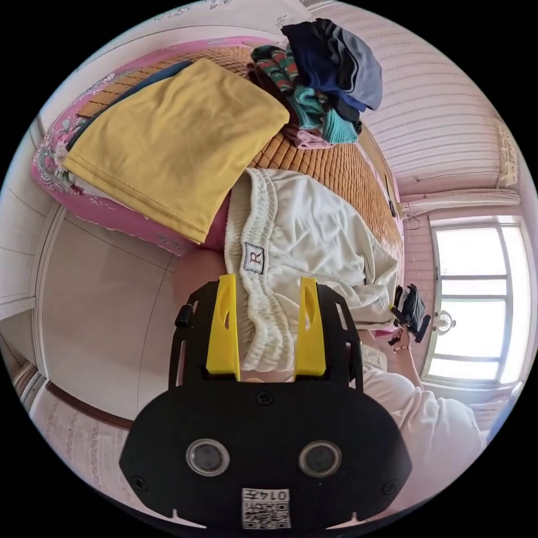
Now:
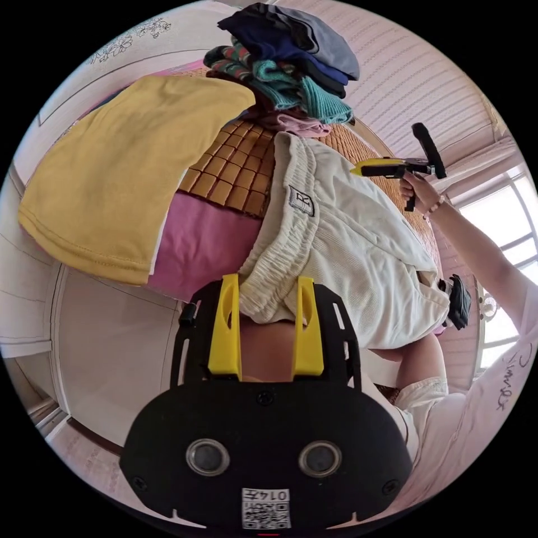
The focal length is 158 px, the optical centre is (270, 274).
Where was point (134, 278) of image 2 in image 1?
[200, 237]
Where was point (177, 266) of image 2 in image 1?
[215, 233]
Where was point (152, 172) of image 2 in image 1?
[224, 173]
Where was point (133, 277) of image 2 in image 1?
[199, 237]
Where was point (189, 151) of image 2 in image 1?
[245, 161]
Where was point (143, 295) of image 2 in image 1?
[137, 252]
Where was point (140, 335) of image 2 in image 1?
[129, 290]
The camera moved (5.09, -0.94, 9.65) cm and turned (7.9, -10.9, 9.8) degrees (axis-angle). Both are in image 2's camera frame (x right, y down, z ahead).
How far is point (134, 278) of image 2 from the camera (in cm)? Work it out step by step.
Match in image 1: (200, 237)
Lens distortion: too large to triangulate
Estimated depth ≈ 9.4 cm
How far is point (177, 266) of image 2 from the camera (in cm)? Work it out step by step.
Match in image 1: (215, 233)
Lens distortion: too large to triangulate
Estimated depth ≈ 14.4 cm
